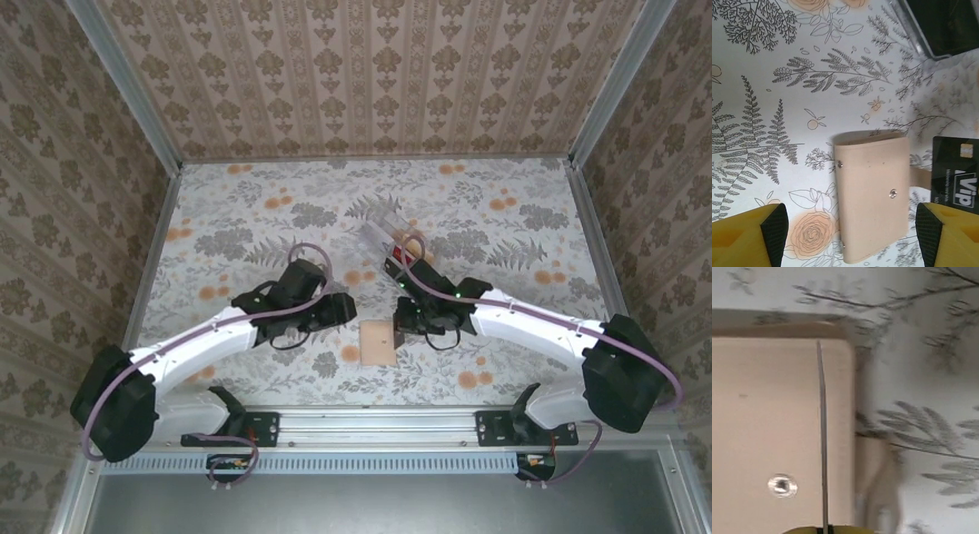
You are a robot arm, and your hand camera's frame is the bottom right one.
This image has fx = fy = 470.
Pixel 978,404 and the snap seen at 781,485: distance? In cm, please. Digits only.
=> 7.1
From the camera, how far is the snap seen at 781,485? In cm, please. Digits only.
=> 16.4
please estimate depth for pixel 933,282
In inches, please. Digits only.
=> 5.8
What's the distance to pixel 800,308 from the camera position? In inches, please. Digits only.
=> 6.4
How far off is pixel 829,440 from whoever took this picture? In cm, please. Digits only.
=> 15.6
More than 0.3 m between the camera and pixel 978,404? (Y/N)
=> N
